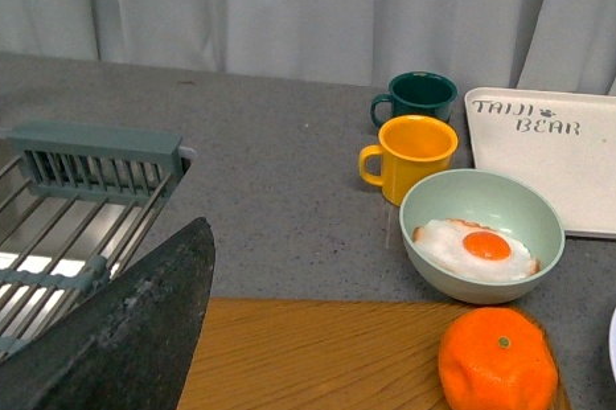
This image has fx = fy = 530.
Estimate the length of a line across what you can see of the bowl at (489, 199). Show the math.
Real size: about 13.0 cm
Opposite edges: (403, 236), (565, 236)
Apparent size = 565 - 403 = 162 px
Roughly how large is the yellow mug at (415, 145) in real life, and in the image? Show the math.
Real size: about 8.8 cm
Opposite edges: (381, 187), (437, 119)
Apparent size = sqrt((437 - 381)^2 + (187 - 119)^2) = 88 px
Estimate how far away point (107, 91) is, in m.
0.690
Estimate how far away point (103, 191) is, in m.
0.610
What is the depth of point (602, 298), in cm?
44.3
